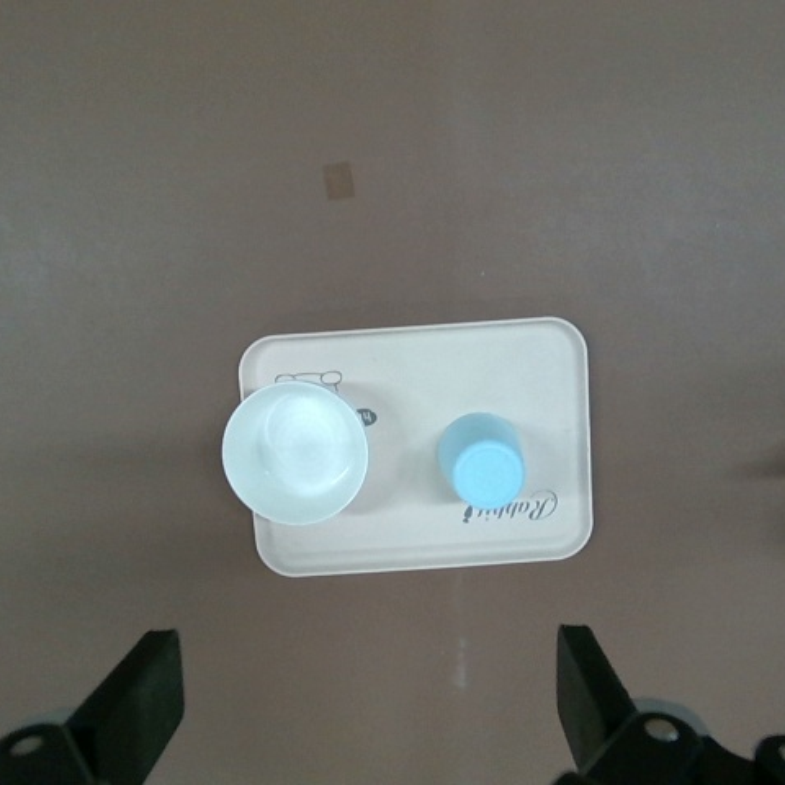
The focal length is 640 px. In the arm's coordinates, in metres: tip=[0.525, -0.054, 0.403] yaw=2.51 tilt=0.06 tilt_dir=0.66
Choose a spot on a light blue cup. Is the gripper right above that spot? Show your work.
Light blue cup: pixel (481, 458)
Where the gripper would land: (409, 401)
Gap right in the image ≈ 0.057 m
Gap up in the image ≈ -0.032 m
Image right, in the arm's axes = (cos(yaw), sin(yaw)) = (cos(2.51), sin(2.51)) = (-0.807, 0.590)
Image up, in the arm's axes = (-sin(yaw), cos(yaw)) = (-0.590, -0.807)
Move = gap right * image right + gap up * image up = 0.057 * (-0.807, 0.590) + (-0.032) * (-0.590, -0.807) = (-0.027, 0.059) m
Target = tip + move = (0.525, -0.054) + (-0.027, 0.059) = (0.498, 0.005) m
Distance to move = sqrt((-0.027)^2 + 0.059^2) = 0.065 m
Lined up (within 0.02 m)? 0.065 >= 0.02, so no
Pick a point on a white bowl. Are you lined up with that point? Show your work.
White bowl: pixel (296, 455)
Where the gripper would land: (409, 401)
Gap right in the image ≈ -0.099 m
Gap up in the image ≈ -0.043 m
Image right, in the arm's axes = (cos(yaw), sin(yaw)) = (cos(2.51), sin(2.51)) = (-0.807, 0.590)
Image up, in the arm's axes = (-sin(yaw), cos(yaw)) = (-0.590, -0.807)
Move = gap right * image right + gap up * image up = -0.099 * (-0.807, 0.590) + (-0.043) * (-0.590, -0.807) = (0.105, -0.024) m
Target = tip + move = (0.525, -0.054) + (0.105, -0.024) = (0.630, -0.078) m
Distance to move = sqrt(0.105^2 + (-0.024)^2) = 0.108 m
Lined up (within 0.02 m)? 0.108 >= 0.02, so no
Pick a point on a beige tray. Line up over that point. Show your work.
Beige tray: pixel (538, 352)
Where the gripper would land: (409, 401)
Gap right in the image ≈ 0.115 m
Gap up in the image ≈ 0.042 m
Image right, in the arm's axes = (cos(yaw), sin(yaw)) = (cos(2.51), sin(2.51)) = (-0.807, 0.590)
Image up, in the arm's axes = (-sin(yaw), cos(yaw)) = (-0.590, -0.807)
Move = gap right * image right + gap up * image up = 0.115 * (-0.807, 0.590) + 0.042 * (-0.590, -0.807) = (-0.118, 0.034) m
Target = tip + move = (0.525, -0.054) + (-0.118, 0.034) = (0.407, -0.020) m
Distance to move = sqrt((-0.118)^2 + 0.034^2) = 0.123 m
Lined up already (within 0.02 m)? 0.123 >= 0.02, so no
